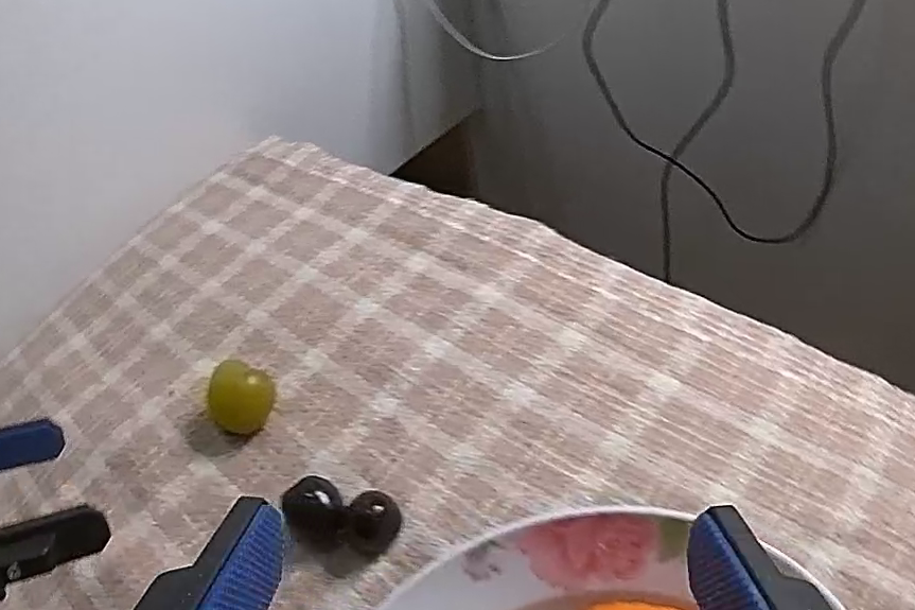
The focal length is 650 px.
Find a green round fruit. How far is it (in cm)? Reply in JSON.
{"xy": [238, 395], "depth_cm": 27.4}
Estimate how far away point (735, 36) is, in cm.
43.9
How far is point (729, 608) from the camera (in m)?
0.091
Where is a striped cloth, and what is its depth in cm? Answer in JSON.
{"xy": [461, 362], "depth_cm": 29.7}
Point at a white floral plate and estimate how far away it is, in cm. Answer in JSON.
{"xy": [503, 568], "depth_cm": 20.1}
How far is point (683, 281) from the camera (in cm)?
65.5
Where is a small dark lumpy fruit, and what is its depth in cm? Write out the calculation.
Pixel: (314, 510)
Opposite edges: (293, 485), (339, 537)
Size in pixels = √((339 - 293)² + (537 - 485)²) = 69 px
Real size ≈ 2.7 cm
Distance from the camera = focal length × real size / size in pixels = 650 × 2.7 / 69 = 25.4 cm
